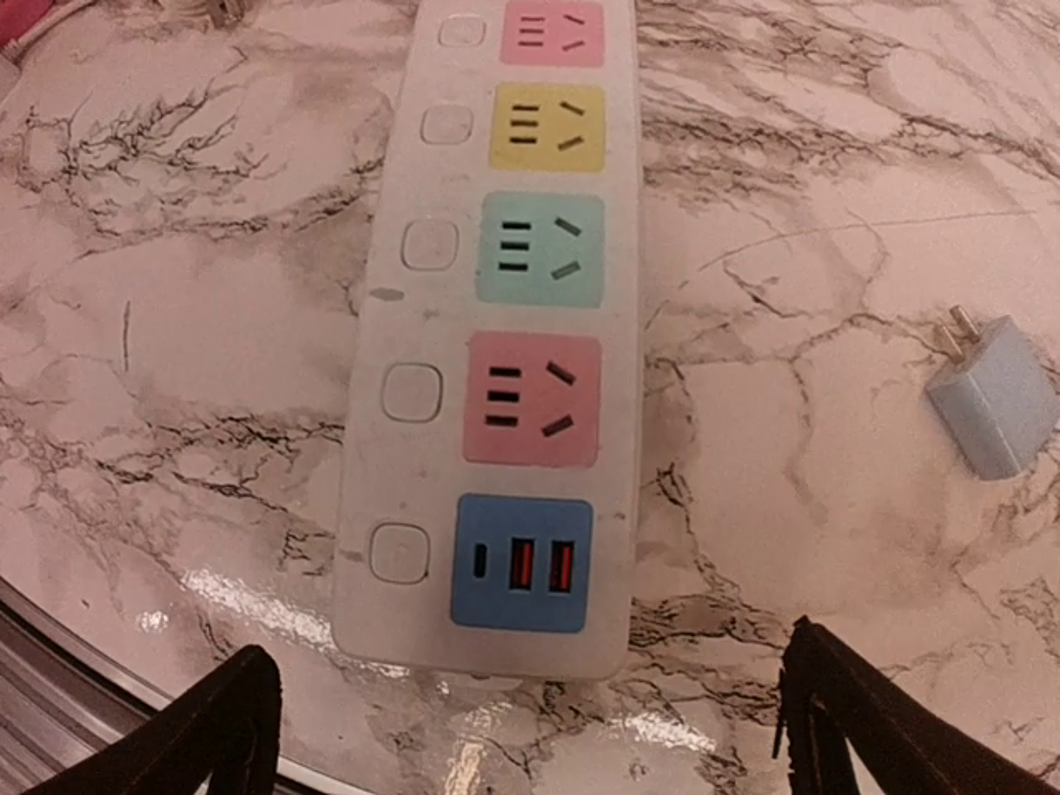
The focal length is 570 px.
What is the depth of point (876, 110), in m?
0.191
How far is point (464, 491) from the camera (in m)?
0.142
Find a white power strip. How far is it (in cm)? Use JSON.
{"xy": [484, 555], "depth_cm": 13.9}
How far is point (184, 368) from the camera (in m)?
0.183
